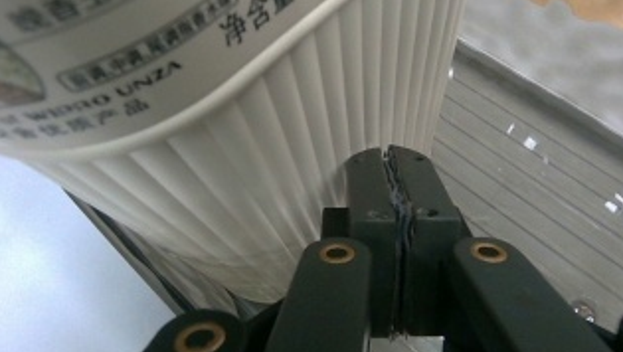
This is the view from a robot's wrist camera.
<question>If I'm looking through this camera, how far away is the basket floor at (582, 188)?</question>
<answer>Estimated at 6.2 in.</answer>
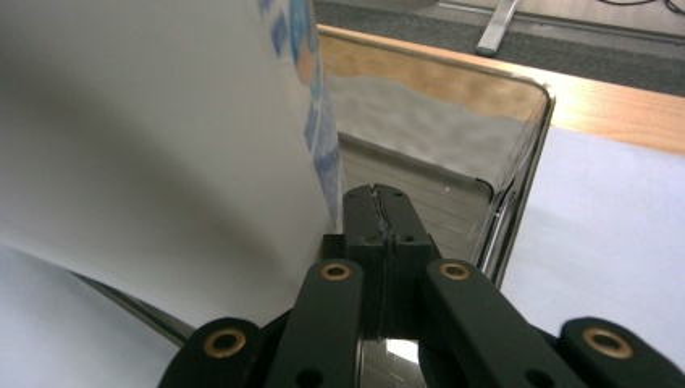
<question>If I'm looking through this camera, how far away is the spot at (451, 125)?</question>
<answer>Estimated at 7.5 in.</answer>
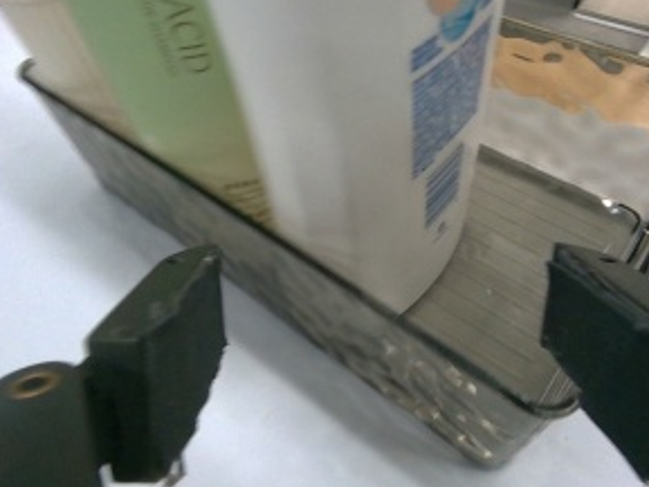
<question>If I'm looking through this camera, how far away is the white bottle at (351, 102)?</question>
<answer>Estimated at 4.6 in.</answer>
